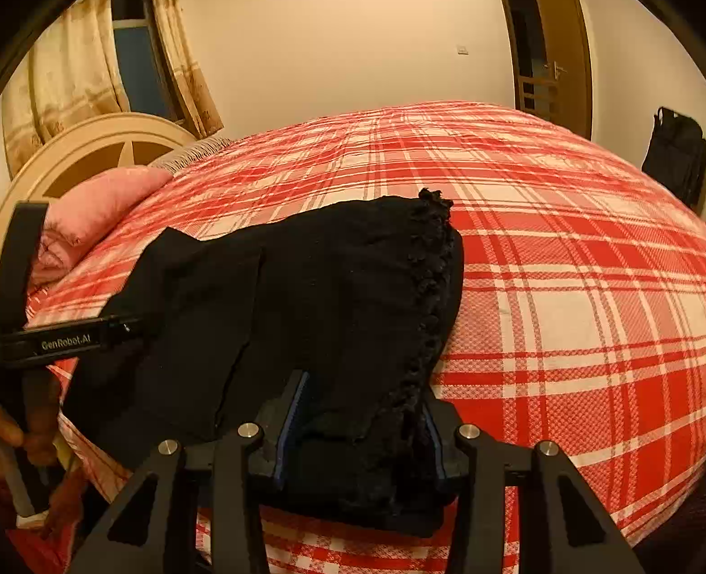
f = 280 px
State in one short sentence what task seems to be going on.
Grippers seem to be folding or handling a black piece of fabric on a bed.
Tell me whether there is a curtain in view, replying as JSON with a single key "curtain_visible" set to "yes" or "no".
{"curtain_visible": "yes"}
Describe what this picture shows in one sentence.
A folded black cloth item with a frilly edge lies on a bed with a plaid cover, with dark gripper jaws reaching toward it and a curtained window and a door in the background.
From the camera, how far is the point at pixel (432, 284), in cm?
12.6 centimeters
How far is the point at (404, 534) from where the picture was taken, in cm?
8.2 centimeters
How far off is the point at (327, 112) from the point at pixel (432, 284), in cm?
197.7 centimeters
How far off is the point at (355, 536) from the point at (492, 201), in cm?
27.5 centimeters
